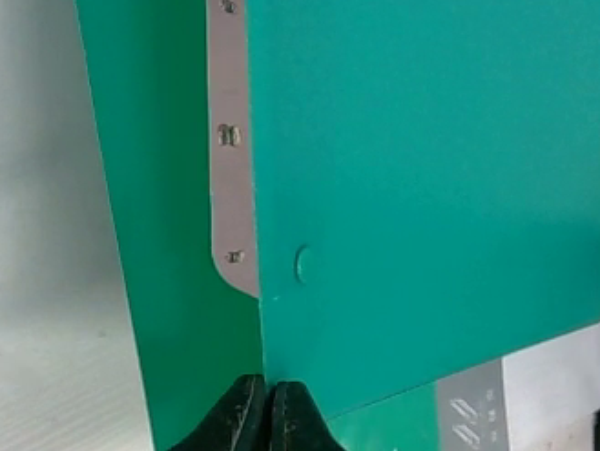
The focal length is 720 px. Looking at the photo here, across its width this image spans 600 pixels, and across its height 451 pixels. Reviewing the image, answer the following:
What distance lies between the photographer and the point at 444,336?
0.21 m

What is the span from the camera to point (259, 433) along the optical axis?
112mm

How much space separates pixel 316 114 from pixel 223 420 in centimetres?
8.1

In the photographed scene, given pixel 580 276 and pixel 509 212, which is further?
pixel 580 276

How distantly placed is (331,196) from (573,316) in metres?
0.13

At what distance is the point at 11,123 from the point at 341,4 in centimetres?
11.4

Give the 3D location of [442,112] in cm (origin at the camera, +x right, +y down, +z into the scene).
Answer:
(3.8, -2.9, 19.3)

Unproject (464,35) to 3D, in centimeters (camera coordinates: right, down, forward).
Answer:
(4.3, -4.9, 19.3)

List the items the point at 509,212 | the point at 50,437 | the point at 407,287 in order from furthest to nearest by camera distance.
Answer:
the point at 50,437 > the point at 509,212 > the point at 407,287

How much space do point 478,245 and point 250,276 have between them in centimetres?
8.2

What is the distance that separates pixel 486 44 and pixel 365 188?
5.6 cm

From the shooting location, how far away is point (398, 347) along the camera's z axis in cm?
19.6

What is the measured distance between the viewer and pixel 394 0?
0.578ft

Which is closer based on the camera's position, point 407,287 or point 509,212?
point 407,287

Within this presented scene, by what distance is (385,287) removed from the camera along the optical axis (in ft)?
0.62

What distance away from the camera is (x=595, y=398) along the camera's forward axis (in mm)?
401

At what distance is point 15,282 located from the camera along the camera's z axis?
0.23 metres

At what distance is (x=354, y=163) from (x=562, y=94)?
88 millimetres

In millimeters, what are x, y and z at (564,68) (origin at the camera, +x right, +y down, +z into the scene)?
(81, -47, 223)

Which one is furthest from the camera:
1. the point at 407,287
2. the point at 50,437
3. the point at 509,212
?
the point at 50,437

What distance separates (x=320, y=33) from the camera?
0.538 feet

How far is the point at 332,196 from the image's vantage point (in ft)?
0.57

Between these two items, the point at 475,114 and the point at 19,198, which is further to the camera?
the point at 19,198
